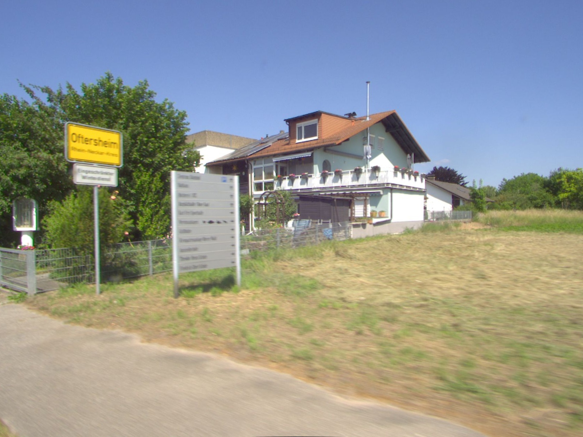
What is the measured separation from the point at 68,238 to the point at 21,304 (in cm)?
163

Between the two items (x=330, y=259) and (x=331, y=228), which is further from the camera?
(x=331, y=228)

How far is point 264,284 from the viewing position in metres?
8.43

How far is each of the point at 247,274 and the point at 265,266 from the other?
0.70m

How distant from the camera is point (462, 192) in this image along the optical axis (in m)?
56.0

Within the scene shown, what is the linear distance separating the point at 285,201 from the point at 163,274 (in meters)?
8.40

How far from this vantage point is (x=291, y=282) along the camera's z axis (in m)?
8.46

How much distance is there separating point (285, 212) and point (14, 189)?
12.1 metres

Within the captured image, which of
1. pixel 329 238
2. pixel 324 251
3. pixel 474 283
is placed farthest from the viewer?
pixel 329 238

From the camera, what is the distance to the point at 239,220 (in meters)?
7.31

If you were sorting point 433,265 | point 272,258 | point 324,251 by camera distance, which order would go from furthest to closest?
point 324,251, point 272,258, point 433,265

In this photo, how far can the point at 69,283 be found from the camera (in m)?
8.44

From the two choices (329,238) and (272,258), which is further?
(329,238)

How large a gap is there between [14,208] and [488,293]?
12.5 meters

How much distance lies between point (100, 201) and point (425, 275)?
7.94 m

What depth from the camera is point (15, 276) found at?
25.4ft

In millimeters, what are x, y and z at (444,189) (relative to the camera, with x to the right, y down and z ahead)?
(22697, -4126, 52921)

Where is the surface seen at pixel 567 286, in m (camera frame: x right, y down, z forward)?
(5.86, 1.39, 7.50)

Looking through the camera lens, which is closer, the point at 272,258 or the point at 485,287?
the point at 485,287

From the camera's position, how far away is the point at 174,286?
7.88 metres

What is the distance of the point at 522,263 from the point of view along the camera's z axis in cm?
1077

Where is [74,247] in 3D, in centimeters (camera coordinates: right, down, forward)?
(-471, 62, 782)

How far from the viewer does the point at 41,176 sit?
1043cm
